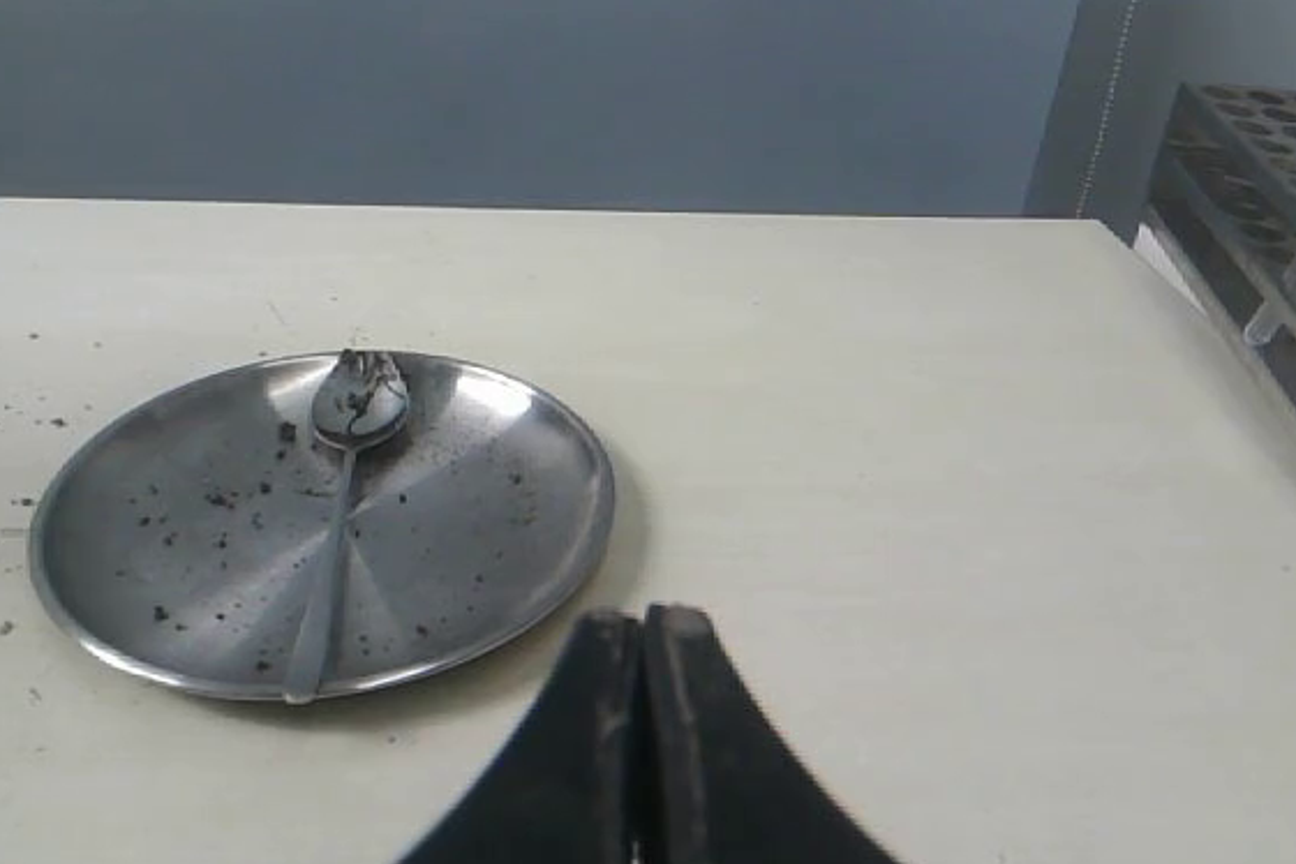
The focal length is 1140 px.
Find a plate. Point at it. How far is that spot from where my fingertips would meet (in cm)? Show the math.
Where the fingertips would meet: at (643, 690), depth ≈ 12.0 cm
Plate: at (190, 550), depth ≈ 40.6 cm
Forward = object depth − fingertip depth = 40.6 − 12.0 = 28.6 cm
Right of the fingertips ≈ -16.2 cm
Down from the fingertips ≈ 2.6 cm
Total distance = √(forward² + right² + down²) = √(28.6² + (-16.2)² + 2.6²) = 33.0 cm
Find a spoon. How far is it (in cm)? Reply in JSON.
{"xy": [340, 495], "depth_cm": 43.1}
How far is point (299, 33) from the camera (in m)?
0.876
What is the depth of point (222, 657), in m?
0.366
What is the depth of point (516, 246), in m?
0.639
